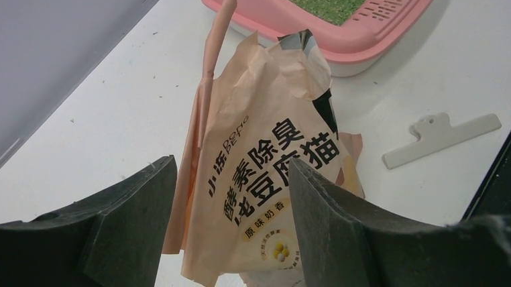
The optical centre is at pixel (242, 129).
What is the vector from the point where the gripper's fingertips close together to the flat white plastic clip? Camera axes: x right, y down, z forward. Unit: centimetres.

26.5, -0.3, 23.0

